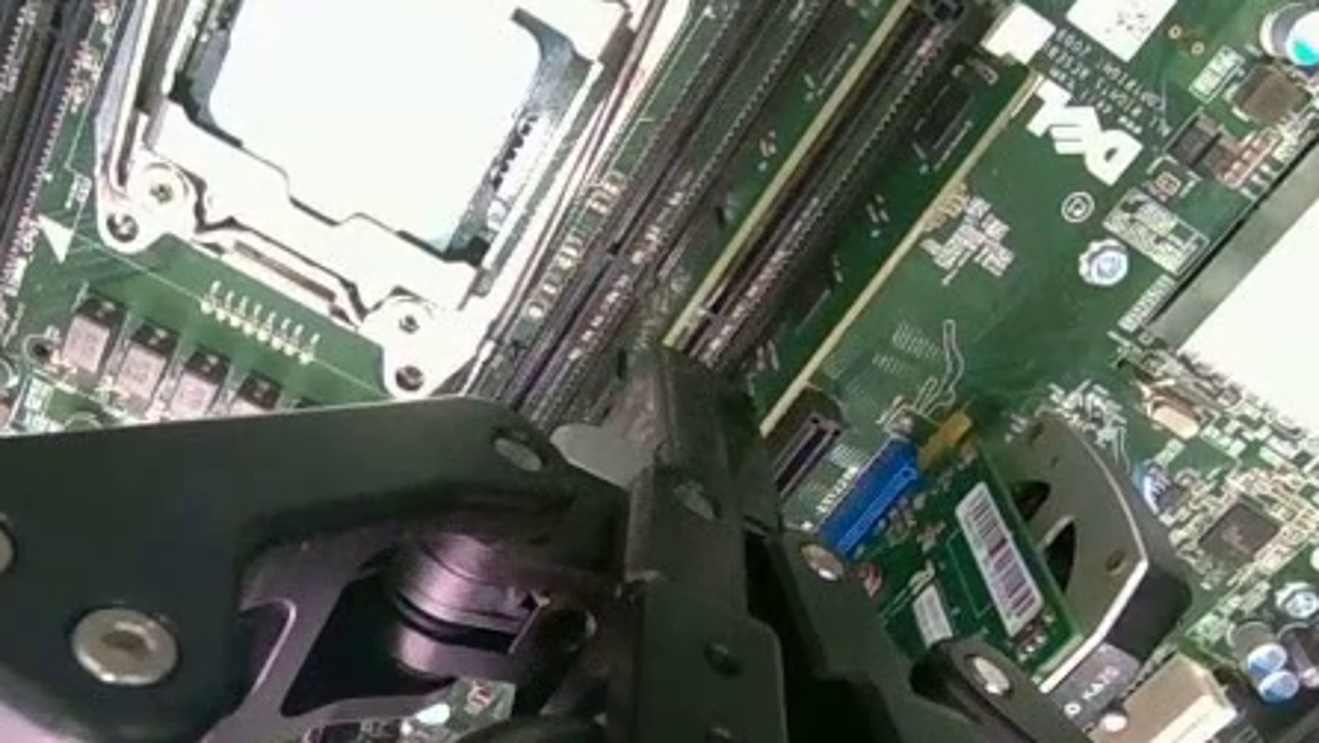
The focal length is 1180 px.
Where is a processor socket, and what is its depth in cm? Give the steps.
Pixel: (409, 19)
Edges: (144, 5), (608, 145)
Span in the image = √((608 - 144)² + (145 - 5)²) = 485 px
Real span ≈ 7.6 cm
Depth = focal length × real span / span in the image = 1180 × 7.6 / 485 = 18.5 cm
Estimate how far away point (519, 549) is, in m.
0.116
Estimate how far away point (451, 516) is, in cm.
10.8
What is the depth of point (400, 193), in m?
0.193
